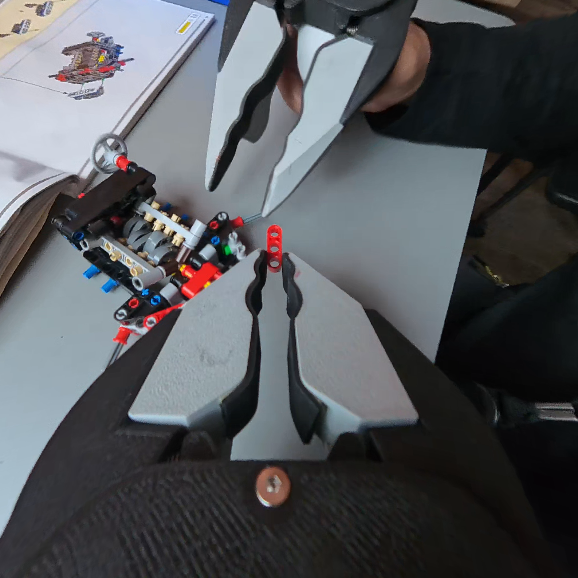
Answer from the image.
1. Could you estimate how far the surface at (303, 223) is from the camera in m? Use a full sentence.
As far as I can tell, the surface at (303, 223) is 0.216 m from the camera.
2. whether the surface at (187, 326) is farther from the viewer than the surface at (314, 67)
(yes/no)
No
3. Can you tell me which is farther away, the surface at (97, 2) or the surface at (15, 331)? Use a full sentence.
Given the surface at (97, 2) and the surface at (15, 331), the farther one from the lens is the surface at (97, 2).
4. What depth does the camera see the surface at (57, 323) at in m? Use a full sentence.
Measured from the camera, the surface at (57, 323) is 0.165 m away.
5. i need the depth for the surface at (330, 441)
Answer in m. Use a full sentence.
The camera's distance to the surface at (330, 441) comes out to 0.074 m.
